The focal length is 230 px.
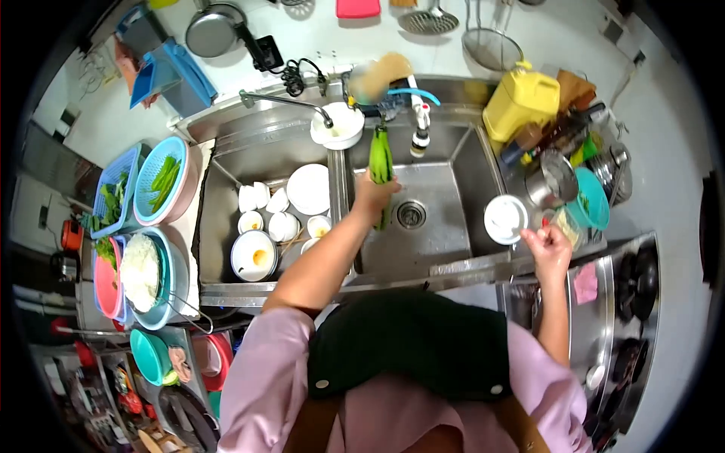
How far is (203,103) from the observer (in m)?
0.478

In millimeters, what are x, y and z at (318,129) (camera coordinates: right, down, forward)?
(-138, -300, 632)

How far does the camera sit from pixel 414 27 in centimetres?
37.8

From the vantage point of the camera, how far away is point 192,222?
2.002 ft

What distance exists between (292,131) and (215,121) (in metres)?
0.312

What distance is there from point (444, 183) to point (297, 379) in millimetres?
906

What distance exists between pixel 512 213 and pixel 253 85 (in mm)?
739

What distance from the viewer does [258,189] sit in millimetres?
850

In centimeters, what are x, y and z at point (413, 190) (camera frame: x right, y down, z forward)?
(19.6, -16.5, 93.3)

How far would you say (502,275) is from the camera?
575mm

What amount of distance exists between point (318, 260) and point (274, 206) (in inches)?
24.64

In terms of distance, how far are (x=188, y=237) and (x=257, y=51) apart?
59.5 cm

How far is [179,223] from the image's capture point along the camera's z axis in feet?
2.018

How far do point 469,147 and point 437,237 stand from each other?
368 millimetres

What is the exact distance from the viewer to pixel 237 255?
797 mm

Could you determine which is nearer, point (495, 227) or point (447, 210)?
point (495, 227)

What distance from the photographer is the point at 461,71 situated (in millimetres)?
570

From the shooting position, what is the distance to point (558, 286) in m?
0.249

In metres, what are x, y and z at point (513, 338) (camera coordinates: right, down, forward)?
(0.174, 0.126, 0.210)

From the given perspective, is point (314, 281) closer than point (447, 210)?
Yes
